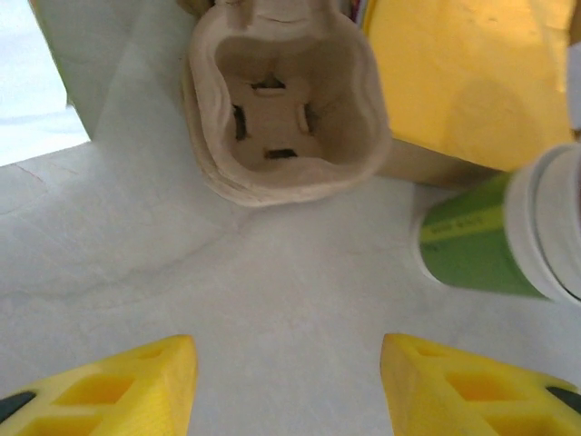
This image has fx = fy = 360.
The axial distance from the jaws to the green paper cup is 10.9 centimetres.
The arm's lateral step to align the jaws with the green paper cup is 11.1 centimetres to the right.
